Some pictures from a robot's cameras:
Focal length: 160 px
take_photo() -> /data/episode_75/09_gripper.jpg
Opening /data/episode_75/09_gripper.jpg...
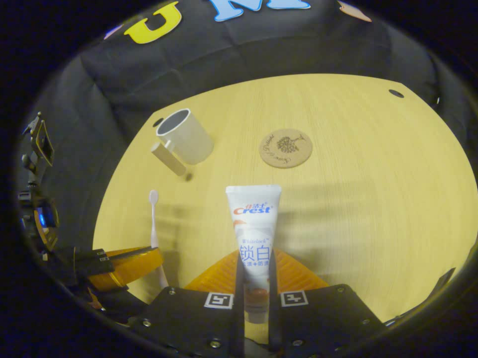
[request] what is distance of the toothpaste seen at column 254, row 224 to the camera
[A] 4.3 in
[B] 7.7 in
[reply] [A] 4.3 in
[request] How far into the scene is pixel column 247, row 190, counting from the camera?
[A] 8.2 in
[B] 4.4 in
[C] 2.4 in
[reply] [B] 4.4 in
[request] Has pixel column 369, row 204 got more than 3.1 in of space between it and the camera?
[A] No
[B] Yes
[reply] [B] Yes
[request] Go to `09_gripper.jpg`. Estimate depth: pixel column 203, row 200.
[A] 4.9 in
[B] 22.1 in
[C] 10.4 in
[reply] [C] 10.4 in
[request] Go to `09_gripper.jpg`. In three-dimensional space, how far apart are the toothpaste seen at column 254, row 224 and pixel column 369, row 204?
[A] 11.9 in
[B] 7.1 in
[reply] [B] 7.1 in
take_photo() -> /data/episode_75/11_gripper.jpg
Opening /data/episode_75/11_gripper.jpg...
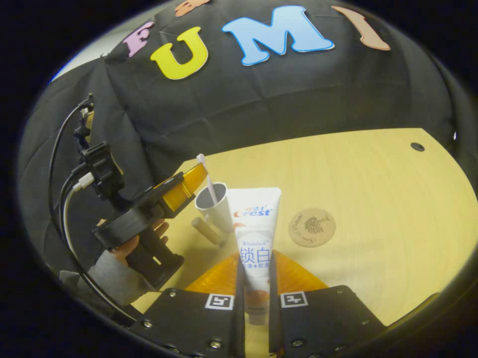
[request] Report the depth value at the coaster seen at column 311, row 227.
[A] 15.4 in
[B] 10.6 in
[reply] [B] 10.6 in
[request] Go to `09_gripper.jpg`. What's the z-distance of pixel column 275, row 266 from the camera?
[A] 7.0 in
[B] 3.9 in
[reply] [B] 3.9 in
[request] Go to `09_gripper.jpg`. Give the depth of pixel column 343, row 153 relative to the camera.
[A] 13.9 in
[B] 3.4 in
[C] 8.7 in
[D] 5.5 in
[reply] [C] 8.7 in
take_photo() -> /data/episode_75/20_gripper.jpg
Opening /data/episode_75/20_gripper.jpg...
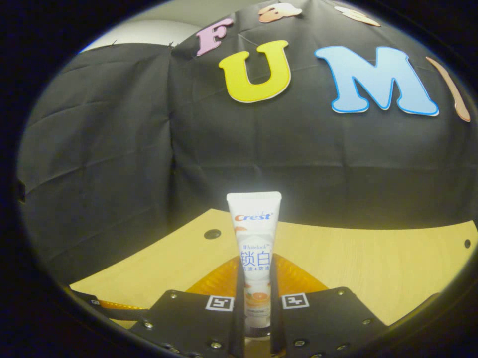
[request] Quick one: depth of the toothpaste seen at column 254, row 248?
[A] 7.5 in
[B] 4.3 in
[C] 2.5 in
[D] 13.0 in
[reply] [B] 4.3 in
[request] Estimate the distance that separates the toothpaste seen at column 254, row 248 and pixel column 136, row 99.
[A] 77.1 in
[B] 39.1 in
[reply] [B] 39.1 in
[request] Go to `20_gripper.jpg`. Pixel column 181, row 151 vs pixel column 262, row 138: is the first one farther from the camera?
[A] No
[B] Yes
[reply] [B] Yes
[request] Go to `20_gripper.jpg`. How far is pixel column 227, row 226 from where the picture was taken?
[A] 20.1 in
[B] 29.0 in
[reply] [A] 20.1 in
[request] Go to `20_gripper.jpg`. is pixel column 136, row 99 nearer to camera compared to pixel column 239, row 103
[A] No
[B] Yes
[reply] [A] No
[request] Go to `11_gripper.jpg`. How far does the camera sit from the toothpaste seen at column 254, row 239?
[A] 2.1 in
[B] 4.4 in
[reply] [B] 4.4 in
